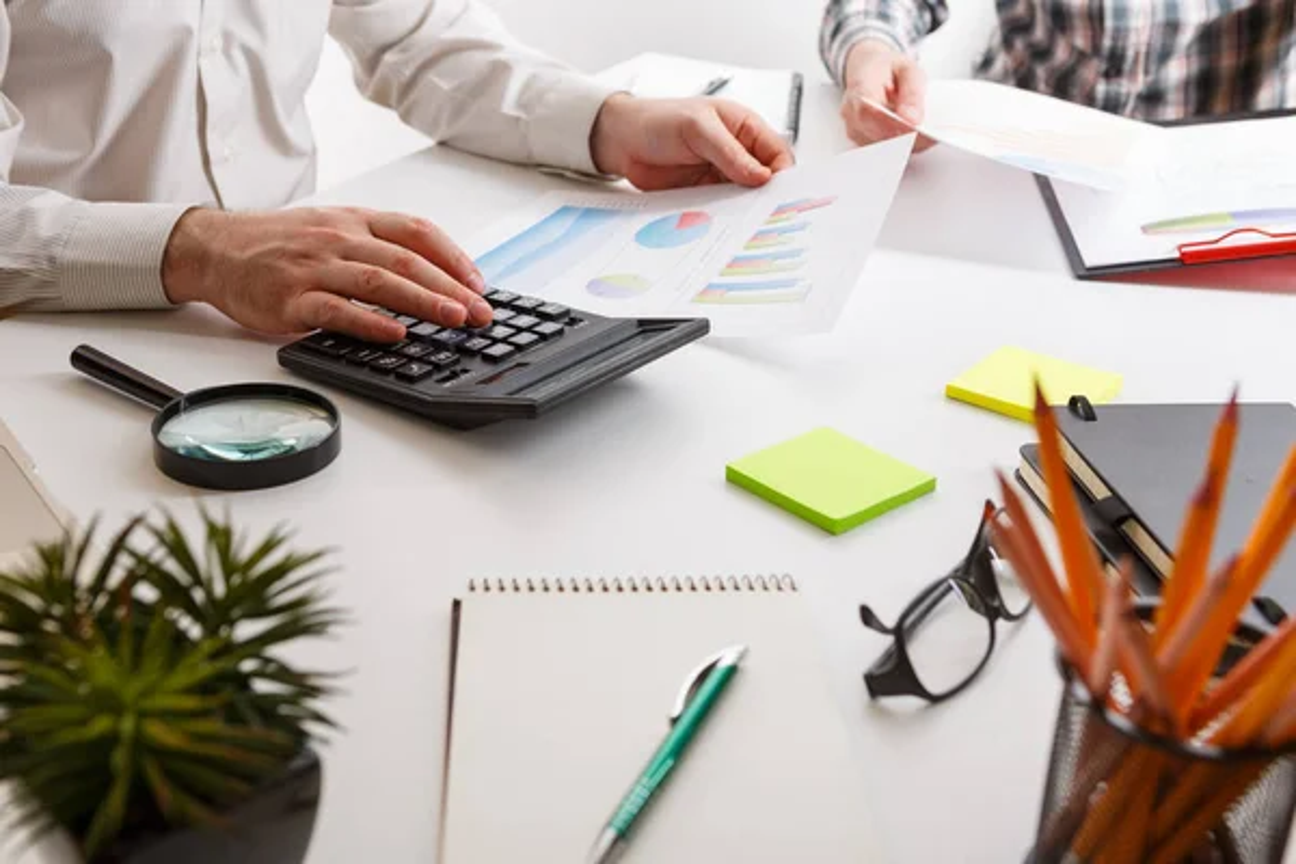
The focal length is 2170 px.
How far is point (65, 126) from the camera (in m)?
1.299
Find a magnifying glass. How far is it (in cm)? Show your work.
Position in the image: (227, 428)
Opposite edges: (74, 368), (335, 456)
Size in pixels = sqrt((335 - 74)^2 + (456 - 368)^2) = 275 px
Actual size: about 12.8 cm
Distance from the camera = focal length * actual size / size in pixels = 2170 * 12.8 / 275 = 101.0 cm
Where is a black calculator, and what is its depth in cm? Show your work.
Position in the image: (491, 361)
Opposite edges: (284, 366), (707, 331)
Size in pixels = sqrt((707 - 284)^2 + (366 - 331)^2) = 424 px
Actual size: about 20.6 cm
Distance from the camera = focal length * actual size / size in pixels = 2170 * 20.6 / 424 = 105.4 cm
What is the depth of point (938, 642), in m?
0.893
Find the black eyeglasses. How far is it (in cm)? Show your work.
Position in the image: (949, 625)
Opposite edges: (875, 698), (1003, 560)
Size in pixels = sqrt((1003 - 875)^2 + (698 - 560)^2) = 188 px
Actual size: about 7.8 cm
Distance from the camera = focal length * actual size / size in pixels = 2170 * 7.8 / 188 = 90.0 cm
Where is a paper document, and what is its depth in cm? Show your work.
Position in the image: (707, 245)
Opposite edges: (478, 266), (880, 227)
Size in pixels = sqrt((880 - 478)^2 + (266 - 227)^2) = 404 px
Actual size: about 22.2 cm
Distance from the camera = focal length * actual size / size in pixels = 2170 * 22.2 / 404 = 119.2 cm
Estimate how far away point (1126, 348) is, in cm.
114.4
